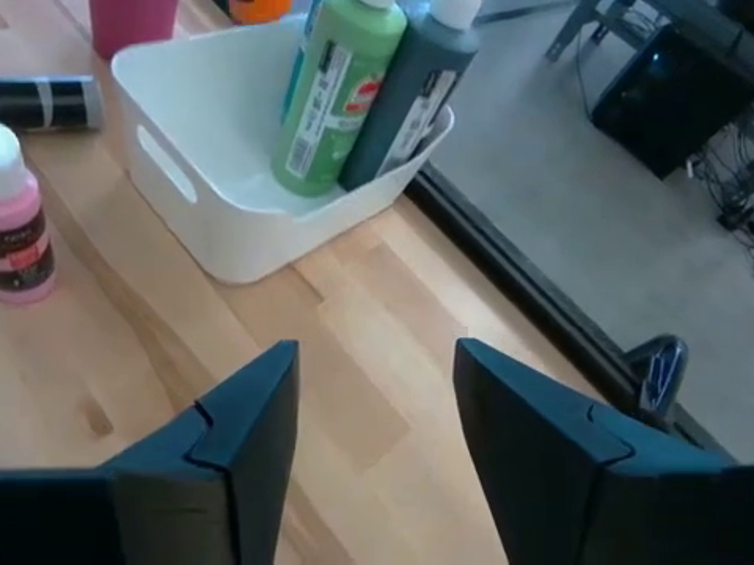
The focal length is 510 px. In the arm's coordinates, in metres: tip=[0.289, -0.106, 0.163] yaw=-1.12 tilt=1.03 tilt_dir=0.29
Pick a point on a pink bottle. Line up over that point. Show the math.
Pink bottle: pixel (2, 212)
Where the gripper would land: (266, 530)
Gap right in the picture ≈ -0.136 m
Gap up in the picture ≈ 0.102 m
Picture right, in the arm's axes = (cos(yaw), sin(yaw)) = (cos(-1.12), sin(-1.12)) = (0.436, -0.900)
Picture up, in the arm's axes = (-sin(yaw), cos(yaw)) = (0.900, 0.436)
Move = gap right * picture right + gap up * picture up = -0.136 * (0.436, -0.900) + 0.102 * (0.900, 0.436) = (0.033, 0.167) m
Target = tip + move = (0.289, -0.106) + (0.033, 0.167) = (0.322, 0.061) m
Length of the move = sqrt(0.033^2 + 0.167^2) = 0.170 m
Lined up before the move (within 0.02 m)? 0.170 >= 0.02, so no
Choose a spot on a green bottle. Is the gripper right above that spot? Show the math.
Green bottle: pixel (340, 98)
Where the gripper would land: (266, 530)
Gap right in the picture ≈ 0.011 m
Gap up in the picture ≈ 0.222 m
Picture right, in the arm's axes = (cos(yaw), sin(yaw)) = (cos(-1.12), sin(-1.12)) = (0.436, -0.900)
Picture up, in the arm's axes = (-sin(yaw), cos(yaw)) = (0.900, 0.436)
Move = gap right * picture right + gap up * picture up = 0.011 * (0.436, -0.900) + 0.222 * (0.900, 0.436) = (0.205, 0.087) m
Target = tip + move = (0.289, -0.106) + (0.205, 0.087) = (0.494, -0.019) m
Length of the move = sqrt(0.205^2 + 0.087^2) = 0.223 m
Lined up (within 0.02 m)? 0.223 >= 0.02, so no
